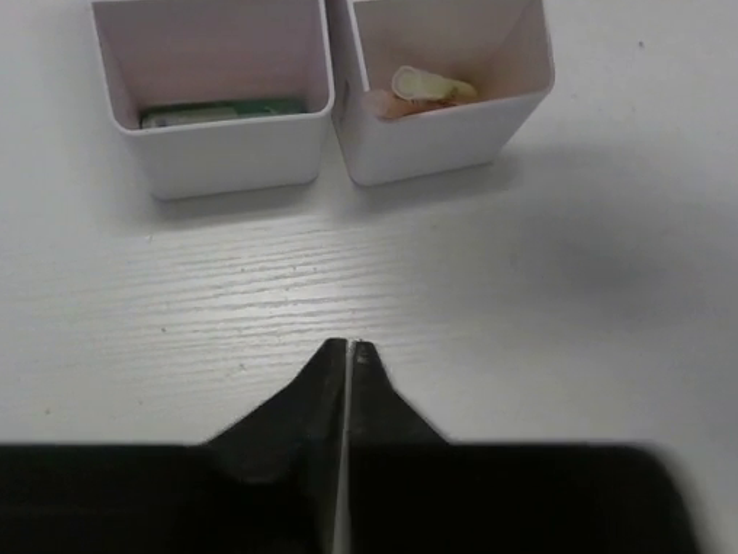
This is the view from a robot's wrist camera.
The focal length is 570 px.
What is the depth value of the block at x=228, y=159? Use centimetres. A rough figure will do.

Somewhere near 27 cm.

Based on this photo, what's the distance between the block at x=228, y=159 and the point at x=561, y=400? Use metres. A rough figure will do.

The distance is about 0.21 m.

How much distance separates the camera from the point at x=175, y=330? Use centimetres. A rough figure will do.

Around 28 cm.

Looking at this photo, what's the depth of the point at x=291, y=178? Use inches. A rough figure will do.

Looks like 12 in.

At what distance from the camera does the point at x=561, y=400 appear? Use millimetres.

Roughly 305 mm.

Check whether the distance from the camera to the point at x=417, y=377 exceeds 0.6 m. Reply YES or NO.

NO.

